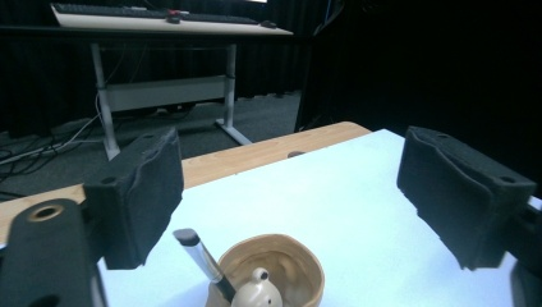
What's the camera's distance to point [187, 292]?
A: 0.8 feet
B: 1.5 feet
Answer: A
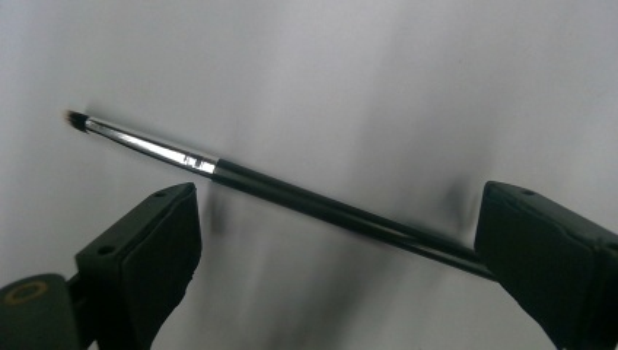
What's the camera's distance to point [47, 107]?
A: 0.6 feet
B: 0.3 feet
Answer: B
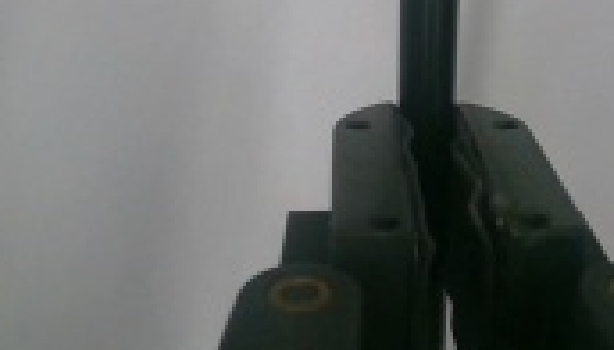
What's the camera's distance to point [587, 130]?
A: 2.0 feet
B: 0.6 feet
C: 1.1 feet
Answer: B
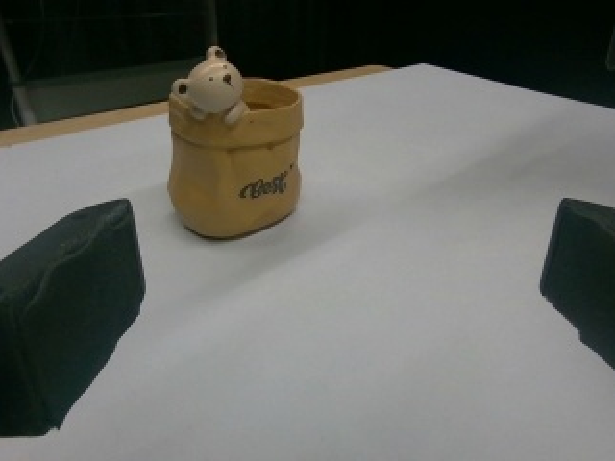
What's the camera's distance to point [64, 110]?
A: 9.1 feet
B: 15.7 feet
C: 5.3 feet
D: 27.1 feet
Answer: C
